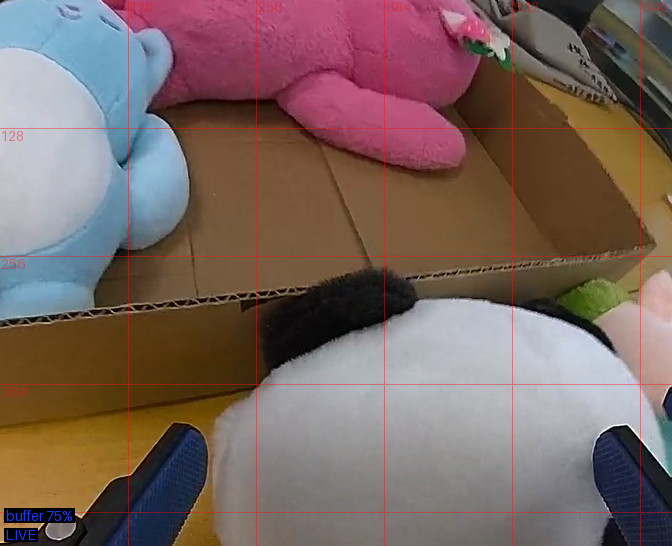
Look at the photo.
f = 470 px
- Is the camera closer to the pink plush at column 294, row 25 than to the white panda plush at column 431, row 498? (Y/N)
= N.
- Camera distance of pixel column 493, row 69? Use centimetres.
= 38.3
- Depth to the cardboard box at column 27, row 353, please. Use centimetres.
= 12.2
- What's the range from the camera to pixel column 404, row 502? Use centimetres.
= 10.4
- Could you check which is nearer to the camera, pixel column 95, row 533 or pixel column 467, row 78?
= pixel column 95, row 533
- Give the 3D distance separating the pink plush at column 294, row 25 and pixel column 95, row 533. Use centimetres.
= 29.0
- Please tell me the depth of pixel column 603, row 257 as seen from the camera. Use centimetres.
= 22.7
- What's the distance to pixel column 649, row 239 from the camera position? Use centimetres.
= 26.0
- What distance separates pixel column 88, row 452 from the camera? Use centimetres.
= 17.0
